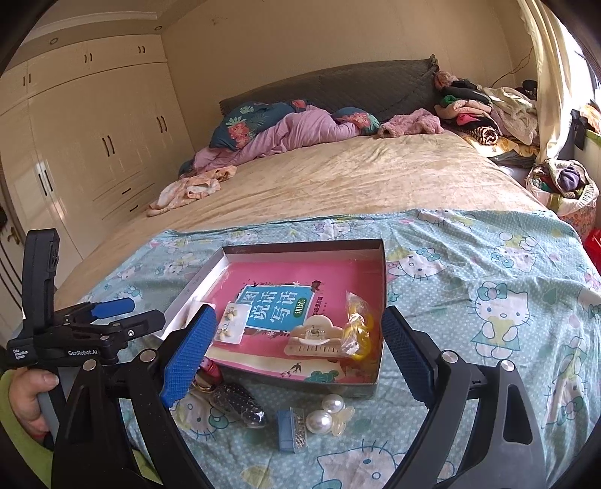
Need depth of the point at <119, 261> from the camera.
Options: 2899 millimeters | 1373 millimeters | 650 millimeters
650 millimeters
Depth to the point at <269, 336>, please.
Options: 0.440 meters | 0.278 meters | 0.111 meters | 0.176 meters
0.278 meters
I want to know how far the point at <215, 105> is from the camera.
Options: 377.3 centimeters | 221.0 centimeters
221.0 centimeters
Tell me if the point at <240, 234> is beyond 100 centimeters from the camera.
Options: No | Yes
No
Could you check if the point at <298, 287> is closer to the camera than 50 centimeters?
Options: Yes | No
Yes
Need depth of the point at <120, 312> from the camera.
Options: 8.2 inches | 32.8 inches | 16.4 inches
8.2 inches
